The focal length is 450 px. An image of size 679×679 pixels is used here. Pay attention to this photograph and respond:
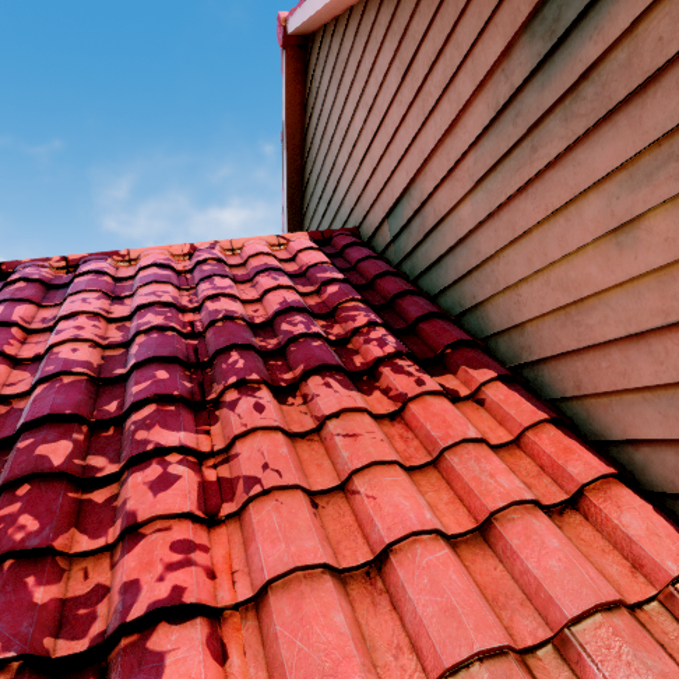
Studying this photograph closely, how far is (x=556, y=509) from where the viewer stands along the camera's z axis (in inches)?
82.5

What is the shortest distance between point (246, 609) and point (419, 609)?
0.66 m

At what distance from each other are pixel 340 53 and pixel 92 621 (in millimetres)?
5403

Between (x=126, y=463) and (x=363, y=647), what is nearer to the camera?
(x=363, y=647)

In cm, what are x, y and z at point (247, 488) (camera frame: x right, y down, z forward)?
(-43, 69, 203)

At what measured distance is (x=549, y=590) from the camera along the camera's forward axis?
1662 millimetres

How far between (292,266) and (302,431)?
2.40 metres

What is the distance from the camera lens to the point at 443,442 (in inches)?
91.0

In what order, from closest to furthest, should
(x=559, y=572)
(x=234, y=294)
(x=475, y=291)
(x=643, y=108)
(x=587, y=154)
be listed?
(x=559, y=572), (x=643, y=108), (x=587, y=154), (x=475, y=291), (x=234, y=294)

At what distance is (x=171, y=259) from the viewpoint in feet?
14.9

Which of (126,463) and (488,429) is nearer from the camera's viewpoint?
(126,463)

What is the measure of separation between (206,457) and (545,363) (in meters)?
2.04

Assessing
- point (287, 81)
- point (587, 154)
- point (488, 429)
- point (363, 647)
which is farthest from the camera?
point (287, 81)

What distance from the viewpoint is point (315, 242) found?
5.06 meters

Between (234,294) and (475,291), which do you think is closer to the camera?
(475,291)

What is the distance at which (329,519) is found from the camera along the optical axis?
1997mm

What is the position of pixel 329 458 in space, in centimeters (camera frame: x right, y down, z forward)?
(-6, 63, 230)

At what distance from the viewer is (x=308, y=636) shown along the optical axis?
149cm

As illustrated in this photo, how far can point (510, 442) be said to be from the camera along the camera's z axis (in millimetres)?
2437

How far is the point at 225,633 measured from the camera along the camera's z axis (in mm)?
1577

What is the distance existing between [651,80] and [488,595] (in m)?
2.20

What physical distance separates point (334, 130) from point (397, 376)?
385 centimetres

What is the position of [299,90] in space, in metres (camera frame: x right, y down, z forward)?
(-0.56, -3.43, 6.35)
